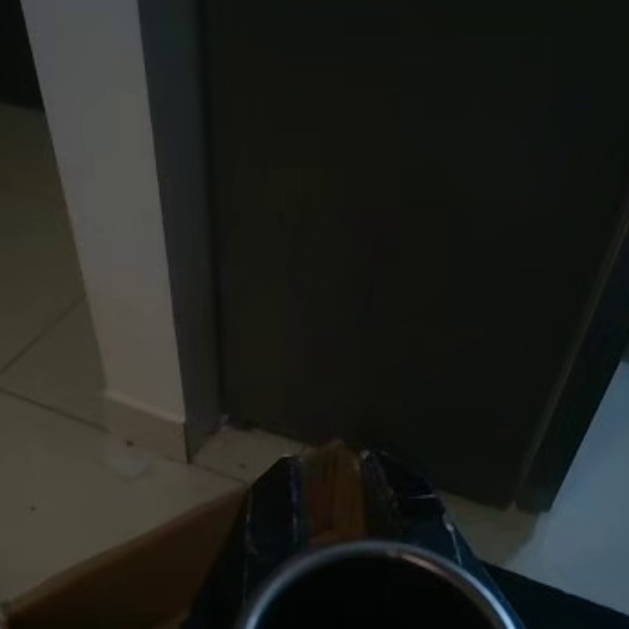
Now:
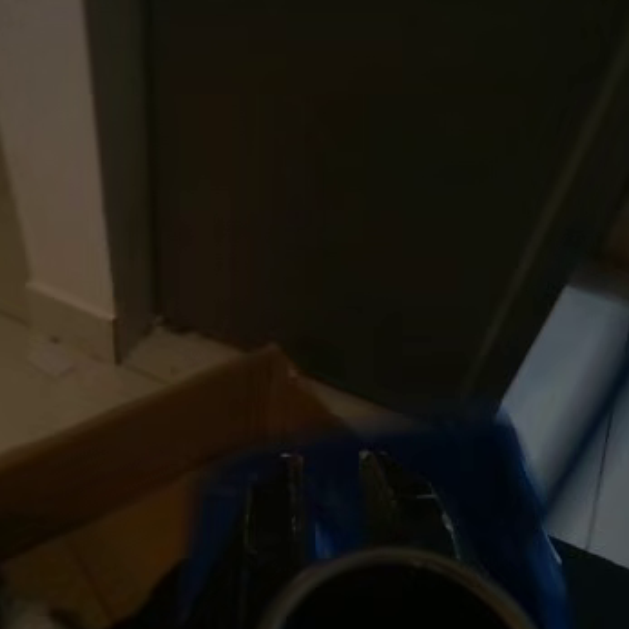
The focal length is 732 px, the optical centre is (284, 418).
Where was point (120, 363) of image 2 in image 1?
[191, 462]
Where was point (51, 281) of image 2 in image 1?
[127, 390]
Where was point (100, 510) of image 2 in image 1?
[181, 605]
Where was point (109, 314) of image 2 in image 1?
[180, 417]
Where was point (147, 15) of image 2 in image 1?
[210, 156]
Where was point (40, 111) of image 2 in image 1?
[118, 245]
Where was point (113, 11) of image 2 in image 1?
[180, 157]
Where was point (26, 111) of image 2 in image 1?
[105, 245]
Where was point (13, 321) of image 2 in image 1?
[91, 427]
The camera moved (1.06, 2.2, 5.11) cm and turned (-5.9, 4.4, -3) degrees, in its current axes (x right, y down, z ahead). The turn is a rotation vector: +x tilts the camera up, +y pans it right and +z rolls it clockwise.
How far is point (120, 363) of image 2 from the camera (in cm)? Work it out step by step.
Same point in image 1: (191, 462)
Lens distortion: small
Without the rotation = (191, 462) rotated by (5.9, -4.4, 3) degrees = (133, 380)
Disparity in y = 380 - 363 = 17 px
Pixels from centre = 380 - 418 = -38 px
Depth = (focal length × move down - pixels from centre × move ahead) / disparity = (732 × 2.2 - (-38) × 5.11) / 17 = (1610.4 - (-194.18)) / 17 = 1804.58 / 17 = 106.2 cm
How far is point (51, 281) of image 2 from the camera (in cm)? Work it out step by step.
Same point in image 1: (127, 390)
Lens distortion: small
Without the rotation = (127, 390) rotated by (5.9, -4.4, 3) degrees = (69, 303)
Disparity in y = 303 - 281 = 22 px
Pixels from centre = 303 - 418 = -115 px
Depth = (focal length × move down - pixels from centre × move ahead) / disparity = (732 × 2.2 - (-115) × 5.11) / 22 = (1610.4 - (-587.65)) / 22 = 2198.05 / 22 = 99.9 cm
